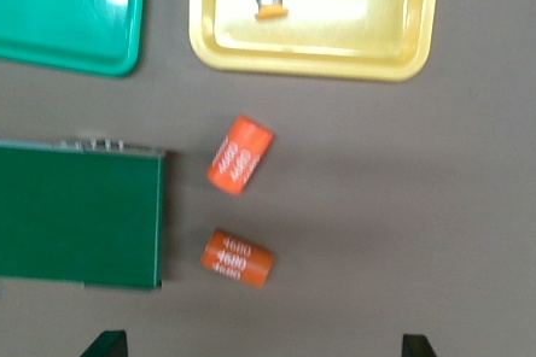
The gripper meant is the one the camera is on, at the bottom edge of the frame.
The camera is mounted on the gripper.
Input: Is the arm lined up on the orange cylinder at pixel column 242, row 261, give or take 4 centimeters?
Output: no
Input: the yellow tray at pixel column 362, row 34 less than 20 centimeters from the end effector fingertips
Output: no
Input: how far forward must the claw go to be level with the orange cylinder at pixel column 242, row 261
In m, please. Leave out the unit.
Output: 0.385
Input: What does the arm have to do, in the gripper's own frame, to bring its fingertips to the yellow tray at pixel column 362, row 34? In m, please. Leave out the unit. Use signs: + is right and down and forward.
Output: (0.086, -0.178, 0.395)
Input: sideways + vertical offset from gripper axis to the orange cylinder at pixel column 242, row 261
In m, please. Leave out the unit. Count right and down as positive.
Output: (-0.055, 0.087)
